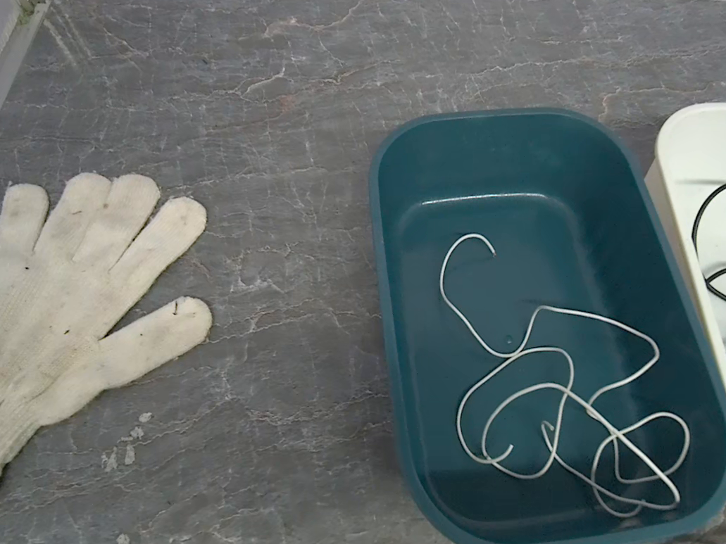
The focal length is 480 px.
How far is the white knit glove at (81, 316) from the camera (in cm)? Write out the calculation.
Physical span ≈ 19.0 cm
Edges: (17, 455), (147, 177)
Span in the image = √((147 − 17)² + (455 − 177)²) = 307 px
Distance = focal length × physical span ÷ span in the image = 480 × 19.0 ÷ 307 = 29.7 cm
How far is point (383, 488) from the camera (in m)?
0.274
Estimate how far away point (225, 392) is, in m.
0.291
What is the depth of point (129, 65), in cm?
39.7
